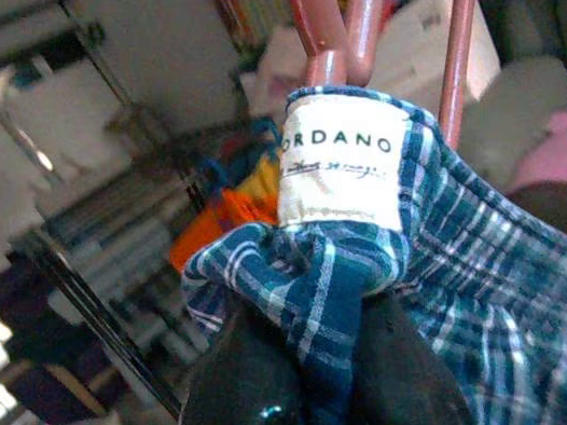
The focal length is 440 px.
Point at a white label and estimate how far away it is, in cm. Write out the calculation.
Location: (343, 140)
Endpoints: (339, 220), (346, 96)
Size in the image = √((346 - 339)² + (220 - 96)²) = 124 px
Physical size ≈ 2.3 cm
Depth = focal length × physical size / size in the image = 440 × 2.3 / 124 = 8.2 cm
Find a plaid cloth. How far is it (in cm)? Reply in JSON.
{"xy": [511, 299], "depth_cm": 13.2}
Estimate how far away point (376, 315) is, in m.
0.067
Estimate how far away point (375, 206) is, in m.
0.076
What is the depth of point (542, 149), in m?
0.930
